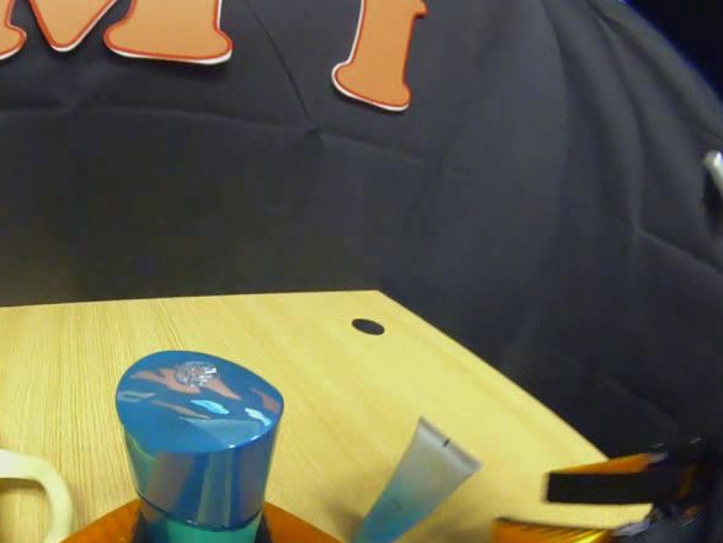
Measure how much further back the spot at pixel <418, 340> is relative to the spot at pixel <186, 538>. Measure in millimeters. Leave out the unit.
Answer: 537
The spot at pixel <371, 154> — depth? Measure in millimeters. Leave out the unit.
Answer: 617
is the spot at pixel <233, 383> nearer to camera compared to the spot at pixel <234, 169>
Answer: Yep
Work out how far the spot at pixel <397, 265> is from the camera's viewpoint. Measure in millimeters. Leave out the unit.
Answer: 751
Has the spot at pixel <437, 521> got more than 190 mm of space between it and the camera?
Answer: Yep
